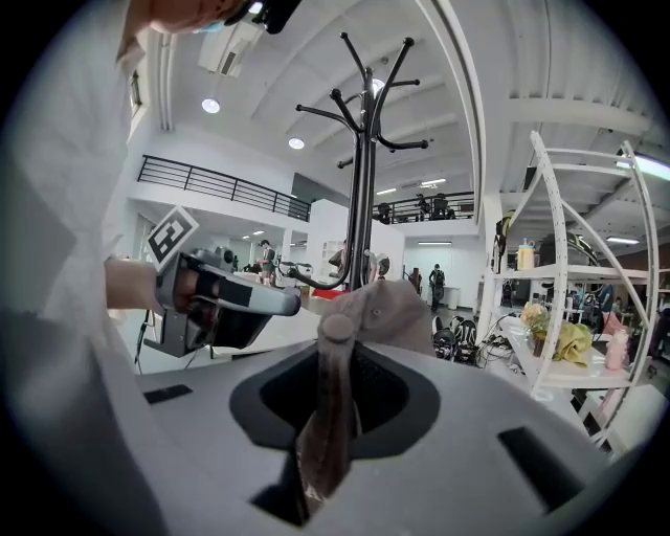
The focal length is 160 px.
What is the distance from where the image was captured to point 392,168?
598.5cm

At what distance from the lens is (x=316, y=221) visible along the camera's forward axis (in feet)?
18.68

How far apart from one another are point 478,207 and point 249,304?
166.15 inches

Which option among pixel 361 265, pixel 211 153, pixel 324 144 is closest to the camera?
pixel 361 265

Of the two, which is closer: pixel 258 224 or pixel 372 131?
pixel 372 131

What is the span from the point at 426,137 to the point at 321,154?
4.21 m

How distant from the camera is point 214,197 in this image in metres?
4.00

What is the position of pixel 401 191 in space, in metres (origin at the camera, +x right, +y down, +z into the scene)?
(3.048, -3.420, 6.681)

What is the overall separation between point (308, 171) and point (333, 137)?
1.66 m

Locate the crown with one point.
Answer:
[391,305]

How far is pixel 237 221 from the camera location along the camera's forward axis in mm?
4907

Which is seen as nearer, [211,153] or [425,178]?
[211,153]

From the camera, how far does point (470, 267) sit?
416.6cm

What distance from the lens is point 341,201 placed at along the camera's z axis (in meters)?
7.26

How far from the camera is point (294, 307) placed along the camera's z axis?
0.537 feet

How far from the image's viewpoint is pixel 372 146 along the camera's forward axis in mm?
290

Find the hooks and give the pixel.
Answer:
(360,109)

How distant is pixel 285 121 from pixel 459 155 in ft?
21.29

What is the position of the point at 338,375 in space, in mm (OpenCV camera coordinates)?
(2, 71, 88)
